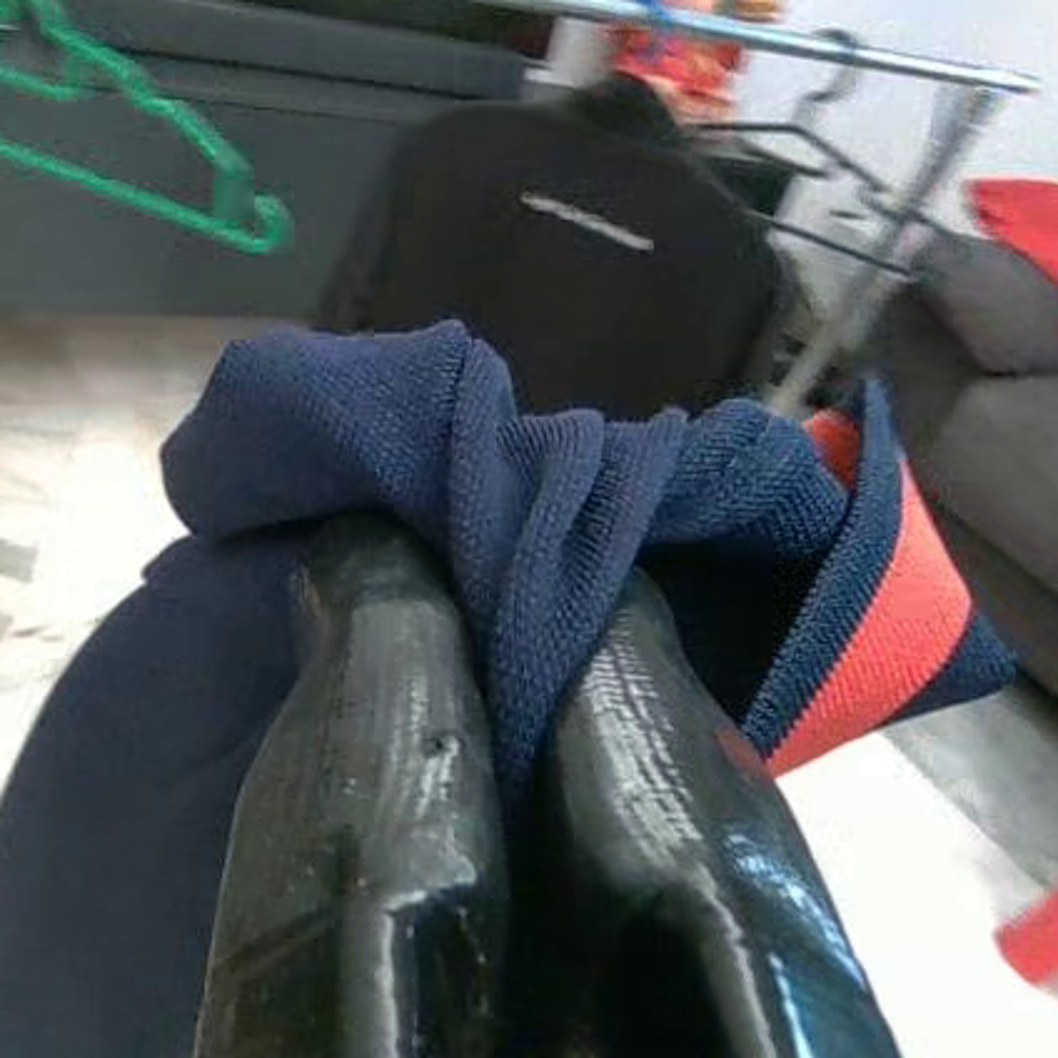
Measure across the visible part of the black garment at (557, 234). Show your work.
Physical size ≈ 36.1 cm
Edges: (391, 167), (775, 323)
Size in the image = √((775 − 391)² + (323 − 167)²) = 414 px
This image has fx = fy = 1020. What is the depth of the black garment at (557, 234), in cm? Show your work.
Distance from the camera = focal length × physical size / size in the image = 1020 × 36.1 / 414 = 88.9 cm
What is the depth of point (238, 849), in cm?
6.1
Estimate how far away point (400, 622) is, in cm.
6.8
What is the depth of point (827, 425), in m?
0.10
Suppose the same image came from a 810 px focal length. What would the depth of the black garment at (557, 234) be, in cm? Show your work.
Distance from the camera = focal length × physical size / size in the image = 810 × 36.1 / 414 = 70.6 cm
